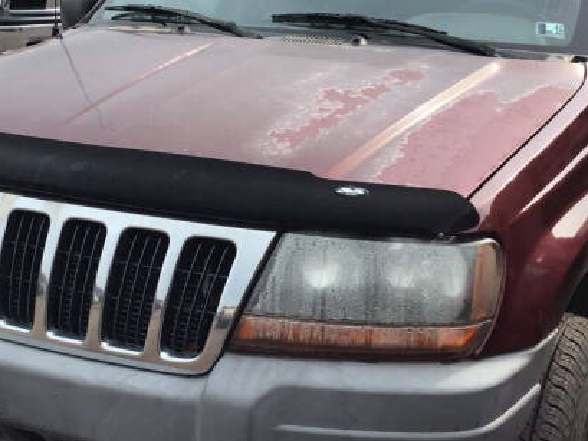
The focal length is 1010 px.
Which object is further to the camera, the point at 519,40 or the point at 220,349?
the point at 519,40

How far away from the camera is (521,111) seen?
234 centimetres

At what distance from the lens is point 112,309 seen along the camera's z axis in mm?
1988

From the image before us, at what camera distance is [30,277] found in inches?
81.2

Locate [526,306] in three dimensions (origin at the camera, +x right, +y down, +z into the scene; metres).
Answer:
(0.45, 0.17, 2.01)

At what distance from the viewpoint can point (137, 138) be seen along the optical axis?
2114 mm

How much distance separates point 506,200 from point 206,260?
593 millimetres

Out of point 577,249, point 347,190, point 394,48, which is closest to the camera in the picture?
point 347,190

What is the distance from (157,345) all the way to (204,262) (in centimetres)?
19

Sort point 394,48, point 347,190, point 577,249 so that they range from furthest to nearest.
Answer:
point 394,48 > point 577,249 > point 347,190

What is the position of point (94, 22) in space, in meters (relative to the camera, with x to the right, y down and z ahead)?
(-0.69, -0.68, 3.43)

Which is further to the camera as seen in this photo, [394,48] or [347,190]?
[394,48]

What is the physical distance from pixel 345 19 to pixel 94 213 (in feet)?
4.31

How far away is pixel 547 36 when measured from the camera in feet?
9.52

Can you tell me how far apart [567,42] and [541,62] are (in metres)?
0.18

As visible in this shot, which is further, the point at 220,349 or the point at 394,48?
the point at 394,48

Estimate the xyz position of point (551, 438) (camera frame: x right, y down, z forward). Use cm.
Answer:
(53, 46, 214)

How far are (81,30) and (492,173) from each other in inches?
69.1

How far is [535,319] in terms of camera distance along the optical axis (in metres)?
2.03

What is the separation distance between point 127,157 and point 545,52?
1.35 meters

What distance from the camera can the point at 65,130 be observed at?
218cm

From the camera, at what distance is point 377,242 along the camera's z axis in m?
1.90

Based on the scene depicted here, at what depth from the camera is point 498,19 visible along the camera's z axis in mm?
2979
